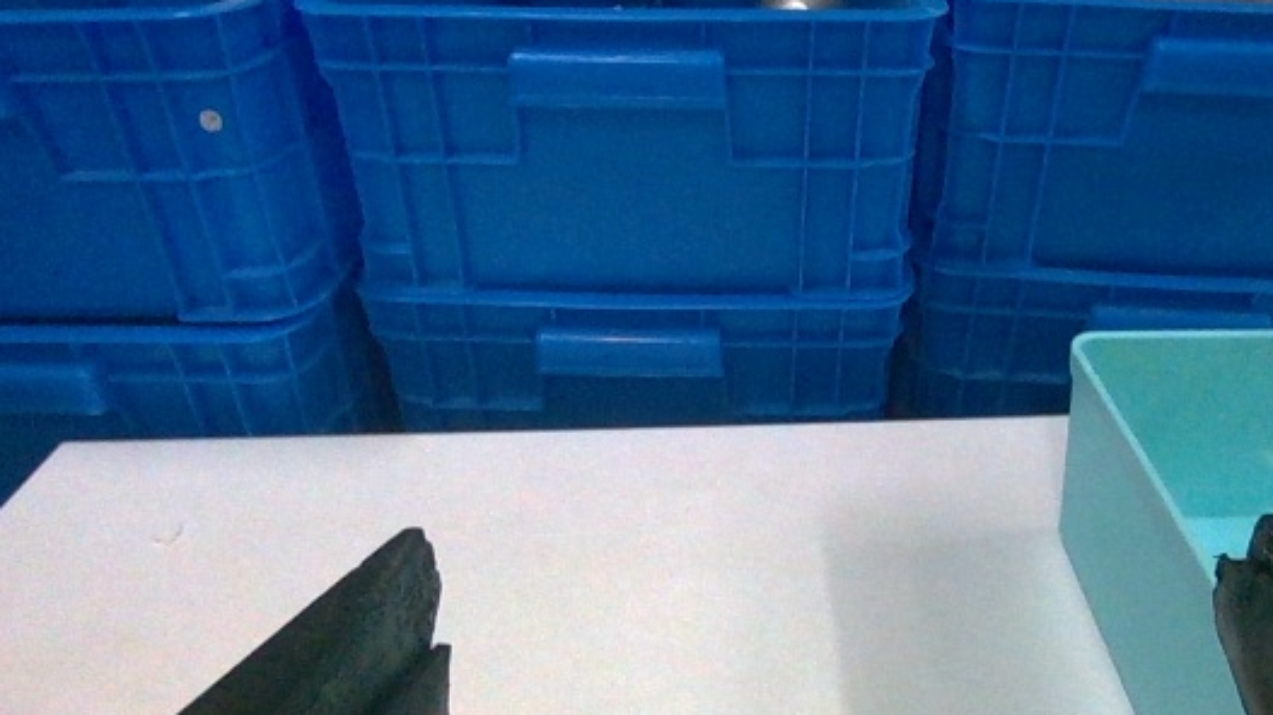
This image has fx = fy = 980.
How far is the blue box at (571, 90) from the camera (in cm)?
48.2
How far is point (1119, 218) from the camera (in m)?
0.557
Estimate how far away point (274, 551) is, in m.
0.445
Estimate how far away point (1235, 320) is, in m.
0.569
